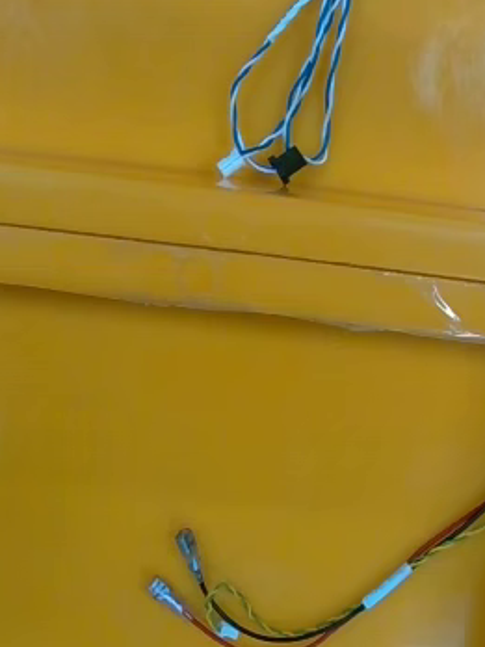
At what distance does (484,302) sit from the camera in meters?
0.201

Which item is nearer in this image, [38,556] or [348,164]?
[348,164]

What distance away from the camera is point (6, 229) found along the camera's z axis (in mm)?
196

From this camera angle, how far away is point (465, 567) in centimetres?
28.4

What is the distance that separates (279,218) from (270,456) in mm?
111

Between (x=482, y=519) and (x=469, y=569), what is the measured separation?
0.022 m

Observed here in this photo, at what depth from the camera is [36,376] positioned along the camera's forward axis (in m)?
0.269

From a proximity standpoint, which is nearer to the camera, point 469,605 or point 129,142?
point 129,142

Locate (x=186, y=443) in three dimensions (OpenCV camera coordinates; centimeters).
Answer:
(-2.1, 4.5, 27.4)

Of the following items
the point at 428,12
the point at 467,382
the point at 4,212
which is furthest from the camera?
the point at 467,382

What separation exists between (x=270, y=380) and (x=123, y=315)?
5.8 cm

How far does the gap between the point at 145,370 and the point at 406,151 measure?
119 millimetres

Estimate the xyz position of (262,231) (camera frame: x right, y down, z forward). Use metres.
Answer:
(0.005, -0.024, 0.197)

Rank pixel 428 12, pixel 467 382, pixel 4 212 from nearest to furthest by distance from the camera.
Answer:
pixel 4 212, pixel 428 12, pixel 467 382

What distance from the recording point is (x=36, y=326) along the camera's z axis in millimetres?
266

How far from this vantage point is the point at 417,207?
257 millimetres

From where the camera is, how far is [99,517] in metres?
0.278

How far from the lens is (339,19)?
9.78 inches

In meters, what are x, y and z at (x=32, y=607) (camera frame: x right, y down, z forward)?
(-0.085, 0.114, 0.284)

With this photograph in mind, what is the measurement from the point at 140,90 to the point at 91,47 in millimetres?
20

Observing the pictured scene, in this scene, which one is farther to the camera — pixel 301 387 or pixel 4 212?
pixel 301 387

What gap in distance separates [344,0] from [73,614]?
0.803ft

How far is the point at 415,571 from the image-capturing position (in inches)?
11.20
